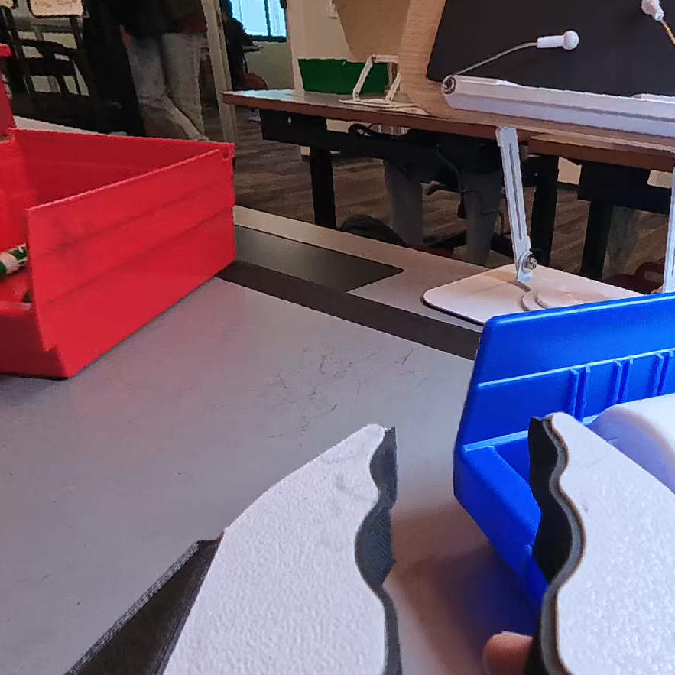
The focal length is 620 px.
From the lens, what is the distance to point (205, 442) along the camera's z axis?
0.359 m

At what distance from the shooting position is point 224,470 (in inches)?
13.05

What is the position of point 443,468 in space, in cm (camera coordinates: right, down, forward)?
(5.7, 7.1, 31.9)

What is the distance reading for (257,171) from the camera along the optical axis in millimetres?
5323

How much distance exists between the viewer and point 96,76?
3626 millimetres

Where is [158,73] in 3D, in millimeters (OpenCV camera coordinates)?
(-896, -1344, 4024)

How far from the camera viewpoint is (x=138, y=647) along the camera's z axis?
0.077 metres

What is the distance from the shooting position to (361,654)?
69mm

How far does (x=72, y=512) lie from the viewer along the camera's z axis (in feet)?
1.008

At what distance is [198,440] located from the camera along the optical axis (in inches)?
14.25

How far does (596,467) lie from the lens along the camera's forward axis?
100 mm
